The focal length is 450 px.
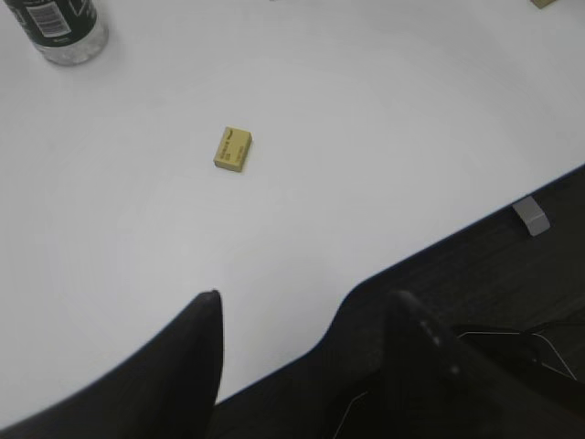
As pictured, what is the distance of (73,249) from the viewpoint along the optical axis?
1.073ft

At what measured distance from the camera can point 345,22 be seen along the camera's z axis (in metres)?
0.420

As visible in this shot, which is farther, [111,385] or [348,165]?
[348,165]

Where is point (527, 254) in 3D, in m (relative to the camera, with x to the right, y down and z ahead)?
(0.537, 0.120, 1.034)

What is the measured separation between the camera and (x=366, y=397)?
0.836 m

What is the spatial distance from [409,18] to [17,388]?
1.407ft

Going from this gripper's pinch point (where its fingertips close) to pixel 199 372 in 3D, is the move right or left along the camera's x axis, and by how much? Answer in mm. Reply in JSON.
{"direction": "left", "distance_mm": 22}

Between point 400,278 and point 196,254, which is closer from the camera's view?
point 196,254

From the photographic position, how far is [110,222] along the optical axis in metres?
0.336

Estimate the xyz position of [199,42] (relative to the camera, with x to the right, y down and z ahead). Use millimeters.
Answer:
(-83, -143, 406)

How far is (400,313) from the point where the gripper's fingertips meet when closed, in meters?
0.029

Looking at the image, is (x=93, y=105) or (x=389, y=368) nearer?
(x=389, y=368)

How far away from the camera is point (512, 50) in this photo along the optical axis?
0.412 meters

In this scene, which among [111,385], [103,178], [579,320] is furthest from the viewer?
[579,320]

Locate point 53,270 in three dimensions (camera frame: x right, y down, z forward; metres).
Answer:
(-0.169, 0.048, 0.321)

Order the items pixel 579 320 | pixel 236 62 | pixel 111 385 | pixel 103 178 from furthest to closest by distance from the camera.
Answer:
pixel 579 320, pixel 236 62, pixel 103 178, pixel 111 385

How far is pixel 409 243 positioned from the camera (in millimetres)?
337

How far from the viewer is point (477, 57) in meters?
0.408

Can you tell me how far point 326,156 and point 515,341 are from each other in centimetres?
62.8

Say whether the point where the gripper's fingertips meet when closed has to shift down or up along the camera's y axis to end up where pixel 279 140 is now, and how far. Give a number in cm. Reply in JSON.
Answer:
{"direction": "up", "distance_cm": 8.2}

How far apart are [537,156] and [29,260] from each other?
39.7cm

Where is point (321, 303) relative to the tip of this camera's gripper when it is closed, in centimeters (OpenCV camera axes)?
(1.8, 4.0, 19.7)

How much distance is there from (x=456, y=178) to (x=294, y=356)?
0.186m

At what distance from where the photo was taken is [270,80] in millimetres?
392

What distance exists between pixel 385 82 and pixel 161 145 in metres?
0.198

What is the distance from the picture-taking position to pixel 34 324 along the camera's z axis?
0.306m

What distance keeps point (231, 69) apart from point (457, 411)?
36.5 centimetres
